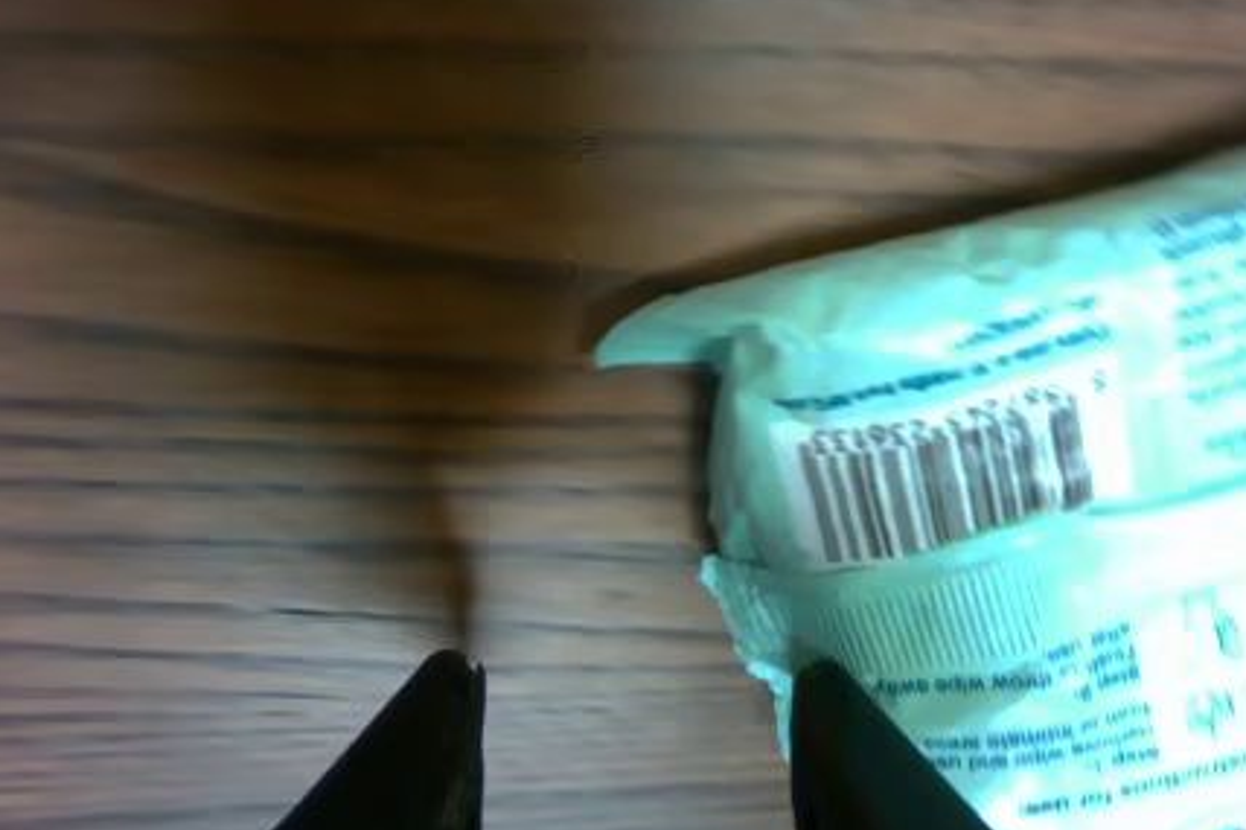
> What is the maximum extent of the white label seen at (930, 476)?
0.039 meters.
> Can you tell how far the white label seen at (930, 476) is from the camera?
0.102 meters.
> Give me the depth of the teal-green plastic packet seen at (1157, 476).
0.107 meters.
